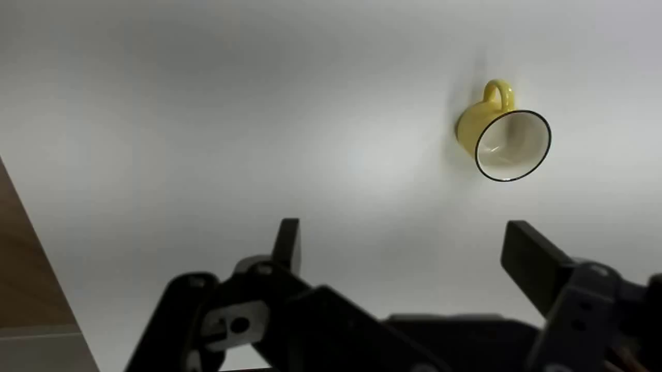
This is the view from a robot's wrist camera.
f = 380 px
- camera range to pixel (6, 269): 1663 millimeters.
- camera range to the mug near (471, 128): 506 millimeters.
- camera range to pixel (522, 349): 86 millimeters.
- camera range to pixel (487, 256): 668 millimeters.
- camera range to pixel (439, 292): 699 millimeters.
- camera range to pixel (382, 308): 707 millimeters.
